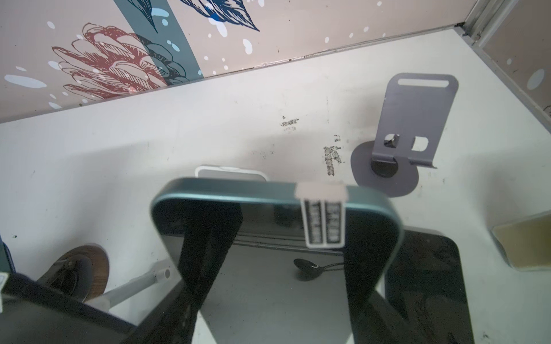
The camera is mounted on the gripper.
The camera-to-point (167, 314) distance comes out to 2.7 inches.
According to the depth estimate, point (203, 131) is 13.4 inches from the camera.
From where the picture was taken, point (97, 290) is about 9.5 inches away.
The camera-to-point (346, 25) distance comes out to 15.1 inches.
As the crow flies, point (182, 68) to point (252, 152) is 10.6 inches.
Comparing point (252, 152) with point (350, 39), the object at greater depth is point (350, 39).
